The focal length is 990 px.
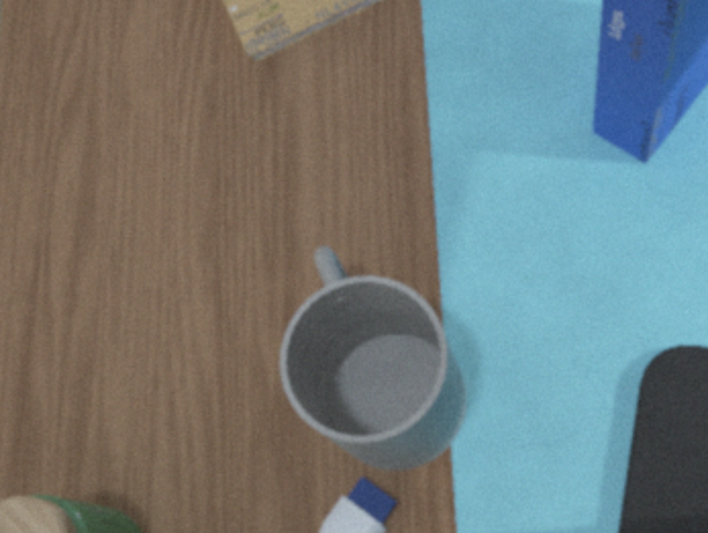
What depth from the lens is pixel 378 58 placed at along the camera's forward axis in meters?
0.635

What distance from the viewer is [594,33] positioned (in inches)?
24.08

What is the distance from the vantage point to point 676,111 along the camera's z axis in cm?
55.8

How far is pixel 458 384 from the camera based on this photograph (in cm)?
50.7

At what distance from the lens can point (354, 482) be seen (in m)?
0.552

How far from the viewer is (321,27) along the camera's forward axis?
0.649 metres

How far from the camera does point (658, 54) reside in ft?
1.535
